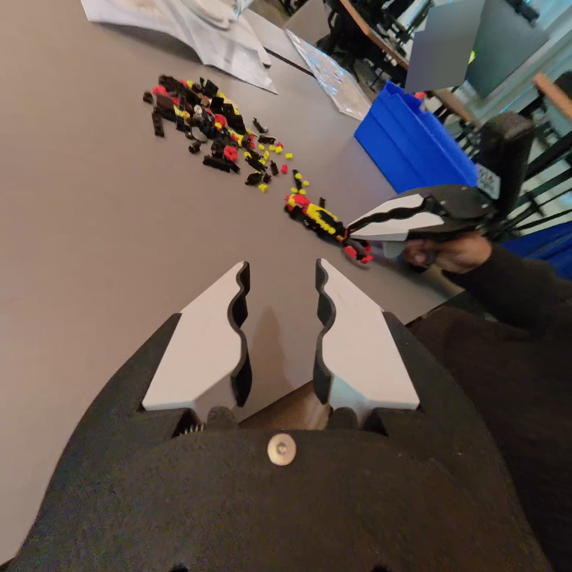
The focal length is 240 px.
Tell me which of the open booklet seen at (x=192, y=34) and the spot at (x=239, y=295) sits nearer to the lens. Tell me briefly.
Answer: Should be the spot at (x=239, y=295).
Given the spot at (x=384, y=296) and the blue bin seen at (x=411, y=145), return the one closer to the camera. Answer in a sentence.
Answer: The closer one is the spot at (x=384, y=296).
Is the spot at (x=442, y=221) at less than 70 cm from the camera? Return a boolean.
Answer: true
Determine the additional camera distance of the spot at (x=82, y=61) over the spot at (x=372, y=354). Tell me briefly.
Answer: About 15.0 cm further away.
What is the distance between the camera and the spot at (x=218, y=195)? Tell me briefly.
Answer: About 23.9 cm.
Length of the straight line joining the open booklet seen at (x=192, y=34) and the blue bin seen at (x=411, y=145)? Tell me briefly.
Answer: Around 40.0 cm, point to point.
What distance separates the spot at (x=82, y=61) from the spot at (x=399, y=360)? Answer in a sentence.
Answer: They're about 35.9 cm apart.
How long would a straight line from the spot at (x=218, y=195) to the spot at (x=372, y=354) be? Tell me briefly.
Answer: Roughly 21.9 cm in a straight line.
